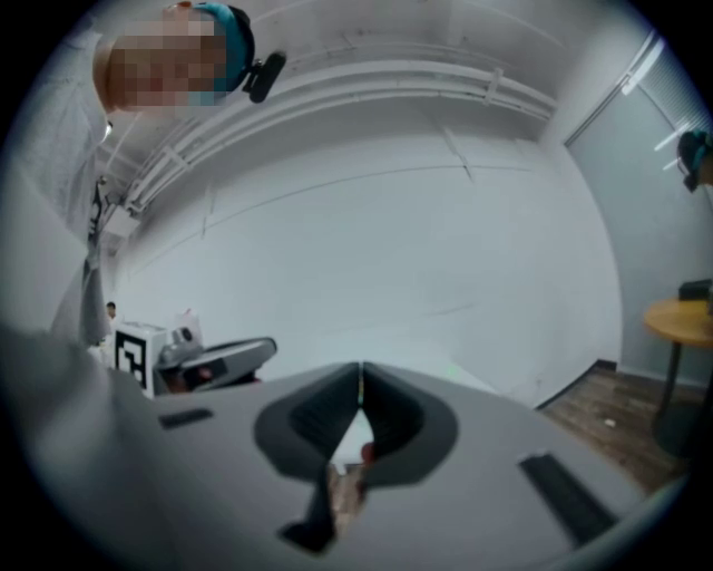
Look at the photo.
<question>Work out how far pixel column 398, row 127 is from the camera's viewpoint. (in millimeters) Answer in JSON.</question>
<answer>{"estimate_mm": 1191}</answer>
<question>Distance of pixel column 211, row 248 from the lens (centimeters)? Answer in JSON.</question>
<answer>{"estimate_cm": 120}</answer>
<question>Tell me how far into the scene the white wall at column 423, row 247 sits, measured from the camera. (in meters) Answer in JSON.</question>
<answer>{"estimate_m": 1.02}</answer>
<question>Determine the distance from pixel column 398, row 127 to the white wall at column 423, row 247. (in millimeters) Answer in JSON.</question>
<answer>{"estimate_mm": 1199}</answer>
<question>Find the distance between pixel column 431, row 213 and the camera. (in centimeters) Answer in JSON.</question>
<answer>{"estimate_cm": 103}</answer>
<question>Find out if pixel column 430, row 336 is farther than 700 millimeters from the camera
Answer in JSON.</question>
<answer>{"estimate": true}</answer>
